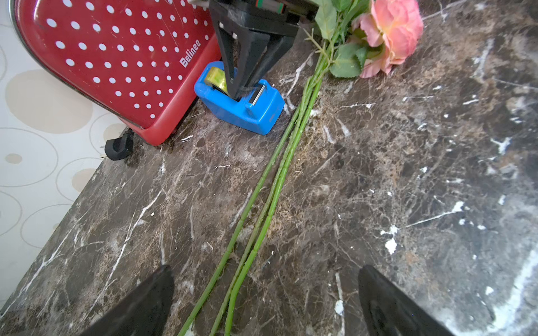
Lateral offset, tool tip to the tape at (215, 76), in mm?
left: 62mm
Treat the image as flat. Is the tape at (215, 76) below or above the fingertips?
above
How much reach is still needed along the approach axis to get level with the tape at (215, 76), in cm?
18.5cm
